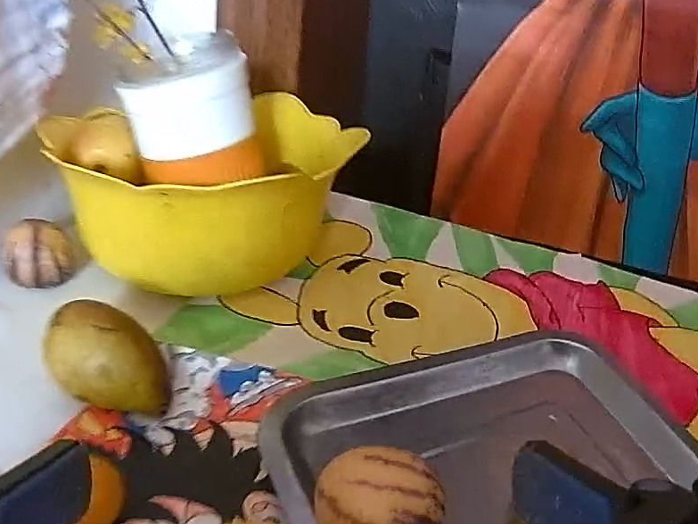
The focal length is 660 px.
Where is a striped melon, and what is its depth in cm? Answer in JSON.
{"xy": [380, 511], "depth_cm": 22.8}
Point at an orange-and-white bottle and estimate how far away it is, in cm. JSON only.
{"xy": [194, 112], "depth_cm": 38.1}
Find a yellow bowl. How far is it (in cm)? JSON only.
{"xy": [199, 228], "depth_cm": 37.6}
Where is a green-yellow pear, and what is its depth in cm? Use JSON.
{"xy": [105, 356], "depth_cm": 31.1}
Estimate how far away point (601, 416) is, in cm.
32.5
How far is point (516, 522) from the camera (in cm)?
27.2
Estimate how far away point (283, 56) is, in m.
0.531
